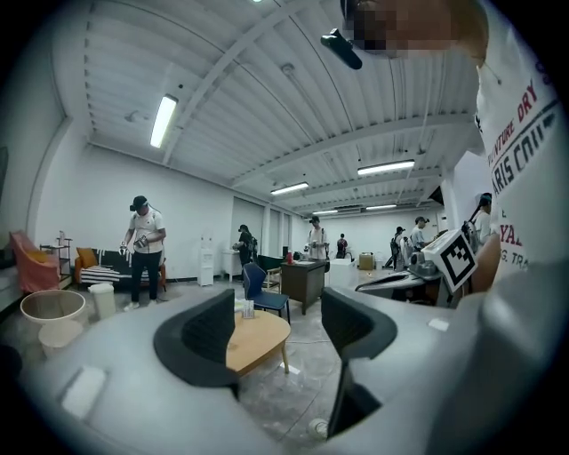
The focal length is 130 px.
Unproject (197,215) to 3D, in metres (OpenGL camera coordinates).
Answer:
(-2.201, 0.282, -3.121)

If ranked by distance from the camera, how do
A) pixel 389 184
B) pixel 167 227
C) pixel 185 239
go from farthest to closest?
pixel 389 184 > pixel 185 239 > pixel 167 227

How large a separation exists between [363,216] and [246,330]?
18.862 ft

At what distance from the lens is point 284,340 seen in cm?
73.0

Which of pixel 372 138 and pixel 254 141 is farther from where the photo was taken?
pixel 254 141

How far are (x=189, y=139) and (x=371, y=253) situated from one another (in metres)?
6.846

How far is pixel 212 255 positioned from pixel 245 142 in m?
2.522

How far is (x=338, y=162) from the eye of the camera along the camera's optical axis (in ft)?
8.920

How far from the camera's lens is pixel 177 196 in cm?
269.9

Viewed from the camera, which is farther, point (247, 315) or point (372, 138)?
point (372, 138)

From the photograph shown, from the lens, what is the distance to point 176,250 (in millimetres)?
2628

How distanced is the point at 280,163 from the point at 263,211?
2.765 metres

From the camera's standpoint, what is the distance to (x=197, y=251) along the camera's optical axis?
3058 millimetres

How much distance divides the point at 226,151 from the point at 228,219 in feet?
6.658

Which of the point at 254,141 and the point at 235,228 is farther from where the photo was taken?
the point at 235,228

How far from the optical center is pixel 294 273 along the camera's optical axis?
195.4cm

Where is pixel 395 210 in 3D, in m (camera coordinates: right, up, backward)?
(4.468, 0.649, -4.437)

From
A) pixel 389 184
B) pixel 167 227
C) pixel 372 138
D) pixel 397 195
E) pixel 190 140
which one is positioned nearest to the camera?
pixel 372 138

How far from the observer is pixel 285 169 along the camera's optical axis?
10.285 feet

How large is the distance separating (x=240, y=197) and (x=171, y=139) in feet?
8.968

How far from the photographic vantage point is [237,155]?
2.600 m

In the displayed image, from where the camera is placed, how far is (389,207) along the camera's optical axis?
4.531 m

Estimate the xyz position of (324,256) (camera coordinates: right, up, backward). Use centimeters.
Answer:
(83.4, -61.5, -264.1)
